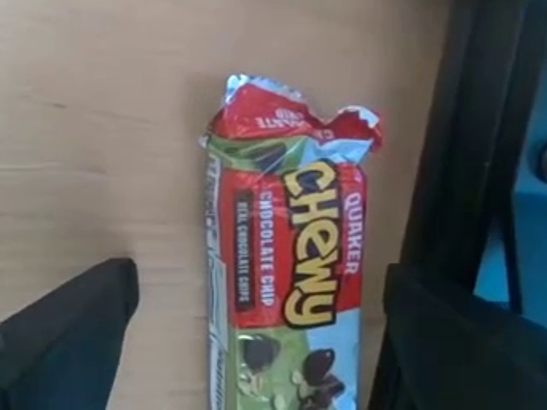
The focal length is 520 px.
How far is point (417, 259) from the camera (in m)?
0.109
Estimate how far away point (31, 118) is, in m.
0.088
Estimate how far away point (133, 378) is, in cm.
10.4
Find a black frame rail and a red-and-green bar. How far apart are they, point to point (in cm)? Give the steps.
Black frame rail: at (498, 130), depth ≈ 9.5 cm
Red-and-green bar: at (281, 257), depth ≈ 9.9 cm
Gap in the image plane ≈ 4.7 cm
Depth gap = 9.9 - 9.5 = 0.4 cm
Distance = √(gap in the image plane² + depth gap²) = √(4.7² + 0.4²) = 4.7 cm
